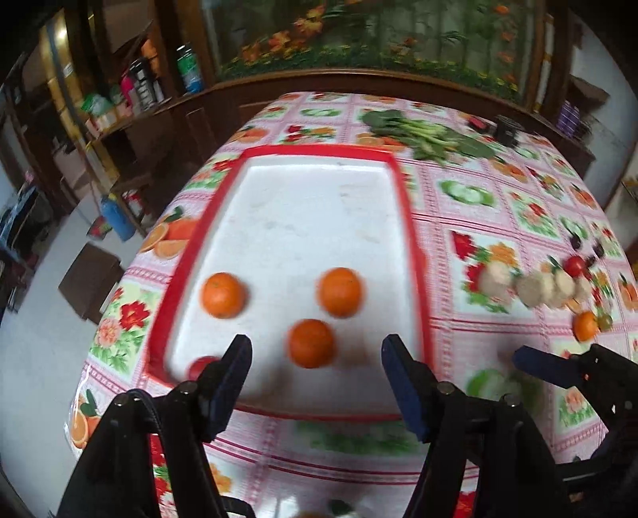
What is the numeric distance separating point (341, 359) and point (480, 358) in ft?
0.378

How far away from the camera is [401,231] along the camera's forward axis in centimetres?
22.8

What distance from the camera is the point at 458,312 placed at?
0.596 feet

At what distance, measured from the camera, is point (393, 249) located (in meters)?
0.220

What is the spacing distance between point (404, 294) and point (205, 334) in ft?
0.552

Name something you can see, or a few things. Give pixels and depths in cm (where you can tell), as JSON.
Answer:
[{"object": "red fruit", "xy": [198, 365]}, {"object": "red-rimmed tray", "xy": [319, 150], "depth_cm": 28.9}]

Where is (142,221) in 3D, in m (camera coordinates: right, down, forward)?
(-1.156, -0.353, 1.313)

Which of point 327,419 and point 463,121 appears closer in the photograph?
point 327,419

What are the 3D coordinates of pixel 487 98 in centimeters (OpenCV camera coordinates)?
(88.7, -91.0, 77.1)

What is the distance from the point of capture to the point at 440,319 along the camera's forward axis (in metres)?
0.180

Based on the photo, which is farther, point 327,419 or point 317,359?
point 317,359

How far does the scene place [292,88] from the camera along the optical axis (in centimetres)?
95.6

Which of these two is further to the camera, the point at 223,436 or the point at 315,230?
the point at 315,230

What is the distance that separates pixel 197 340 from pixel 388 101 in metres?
0.601

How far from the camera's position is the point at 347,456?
0.425ft

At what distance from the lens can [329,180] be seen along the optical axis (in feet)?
0.932

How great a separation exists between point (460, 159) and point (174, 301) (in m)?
0.433

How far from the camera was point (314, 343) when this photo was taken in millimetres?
148
